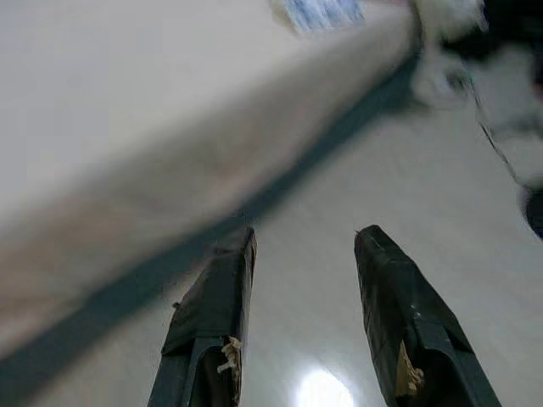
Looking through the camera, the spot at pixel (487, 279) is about 90.7 cm away.
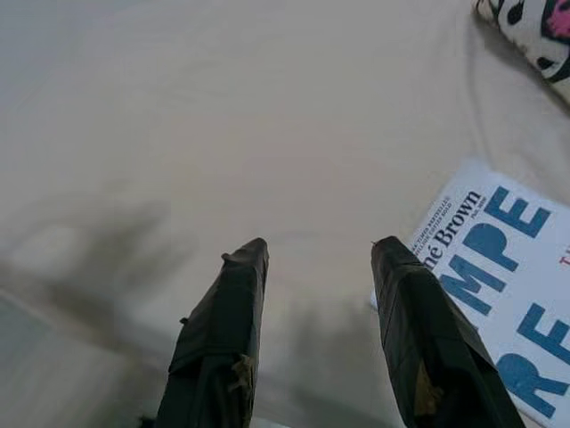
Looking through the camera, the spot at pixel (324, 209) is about 31.4 cm away.
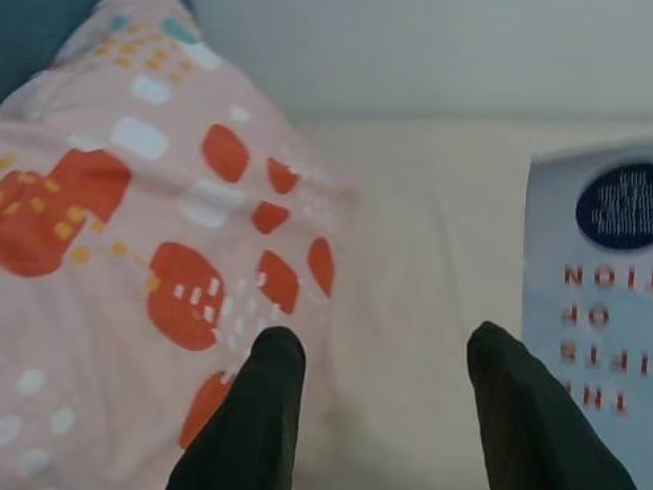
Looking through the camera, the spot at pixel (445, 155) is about 78.4 cm away.
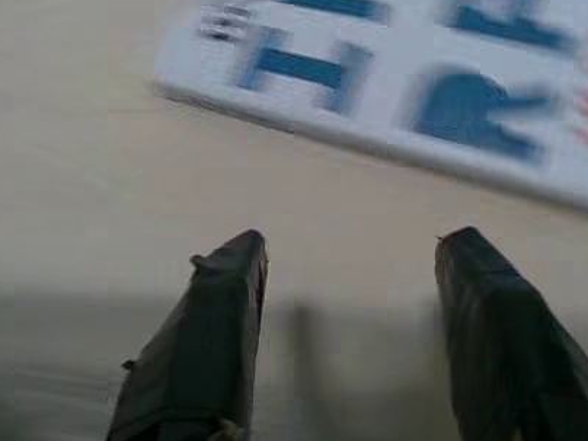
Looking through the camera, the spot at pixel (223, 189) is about 17.7 cm away.
